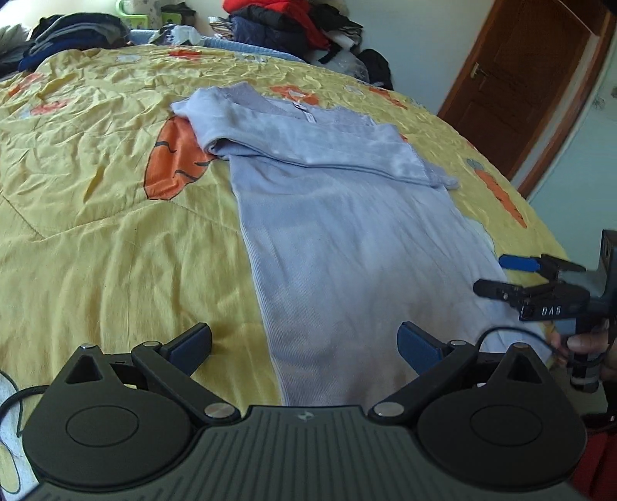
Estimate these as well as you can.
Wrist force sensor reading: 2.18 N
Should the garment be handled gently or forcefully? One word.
Gently
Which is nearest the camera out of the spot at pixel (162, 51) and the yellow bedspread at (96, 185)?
The yellow bedspread at (96, 185).
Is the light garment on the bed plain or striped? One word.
Plain
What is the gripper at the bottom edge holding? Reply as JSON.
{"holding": null}
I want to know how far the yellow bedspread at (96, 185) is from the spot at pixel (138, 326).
13.2 centimetres.
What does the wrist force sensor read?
It reads 2.18 N.
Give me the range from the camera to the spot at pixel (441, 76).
174.5 centimetres.
